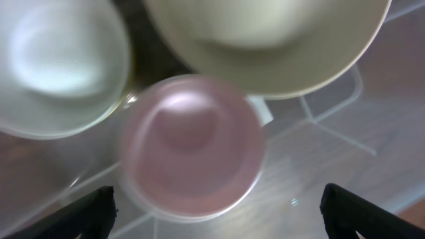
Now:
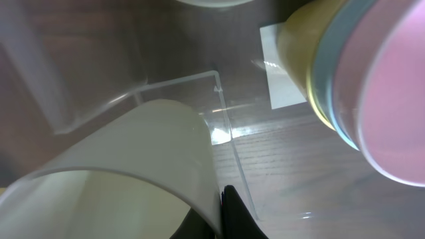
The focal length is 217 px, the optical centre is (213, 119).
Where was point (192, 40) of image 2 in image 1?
[96, 145]
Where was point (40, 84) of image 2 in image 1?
out of view
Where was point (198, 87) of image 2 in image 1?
[112, 179]
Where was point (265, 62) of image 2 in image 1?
hidden
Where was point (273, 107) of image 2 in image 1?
hidden
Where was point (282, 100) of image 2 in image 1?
hidden
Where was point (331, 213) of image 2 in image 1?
out of view
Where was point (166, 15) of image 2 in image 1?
hidden
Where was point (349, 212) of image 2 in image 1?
out of view
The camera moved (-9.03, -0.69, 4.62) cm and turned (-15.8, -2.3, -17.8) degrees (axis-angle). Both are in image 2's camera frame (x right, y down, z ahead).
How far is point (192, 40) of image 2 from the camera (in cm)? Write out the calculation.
Same point in image 1: (96, 145)
Lens distortion: small
Corrected for the turn = (96, 145) rotated by (15.8, 2.3, 17.8) degrees = (111, 50)
Disparity in x = 111 − 192 = -81 px
Pixels from centre = 111 − 213 = -102 px
Depth = (focal length × move right − pixels from centre × move ahead) ÷ disparity = (217 × (-9.03) − (-102) × 4.62) ÷ (-81) = (-1959.51 − (-471.24)) ÷ (-81) = -1488.27 ÷ (-81) = 18.4 cm
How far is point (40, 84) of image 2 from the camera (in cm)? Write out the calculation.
Same point in image 1: out of view, so can't triangulate
Depth ≈ 19.5 cm
